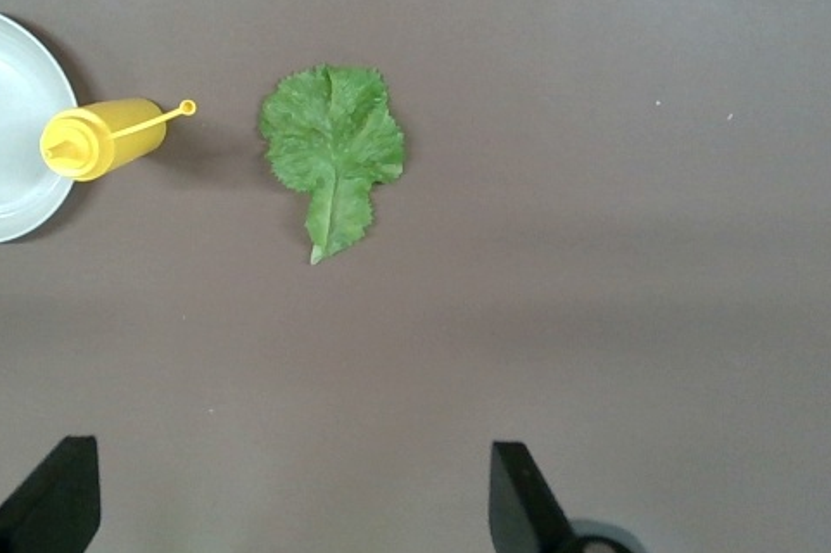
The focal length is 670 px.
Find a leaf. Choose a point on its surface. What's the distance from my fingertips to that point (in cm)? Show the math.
Where the fingertips would meet: at (300, 457), depth: about 16.4 cm
Leaf: at (330, 132), depth: about 55.4 cm
Forward = object depth - fingertip depth = 55.4 - 16.4 = 39.0 cm
Right of the fingertips: about -0.1 cm
Down from the fingertips: about -12.7 cm
Straight-line distance = sqrt(forward^2 + right^2 + down^2) = sqrt(39.0^2 + (-0.1)^2 + (-12.7)^2) = 41.0 cm
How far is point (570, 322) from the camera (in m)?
0.61
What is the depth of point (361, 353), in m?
0.62
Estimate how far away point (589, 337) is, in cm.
61.5
